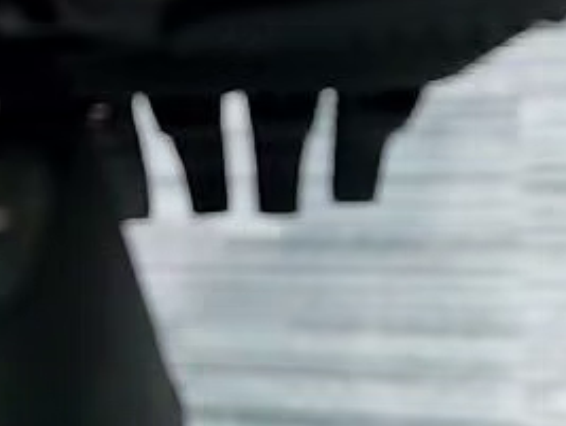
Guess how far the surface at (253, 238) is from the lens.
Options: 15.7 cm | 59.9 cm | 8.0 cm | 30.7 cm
59.9 cm
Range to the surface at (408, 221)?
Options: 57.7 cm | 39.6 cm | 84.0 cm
57.7 cm
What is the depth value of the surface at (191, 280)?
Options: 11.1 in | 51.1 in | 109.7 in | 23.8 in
23.8 in
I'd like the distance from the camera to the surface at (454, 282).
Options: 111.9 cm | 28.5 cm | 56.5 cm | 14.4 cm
56.5 cm
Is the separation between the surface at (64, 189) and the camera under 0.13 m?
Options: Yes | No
Yes
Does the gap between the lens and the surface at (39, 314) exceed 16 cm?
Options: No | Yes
No
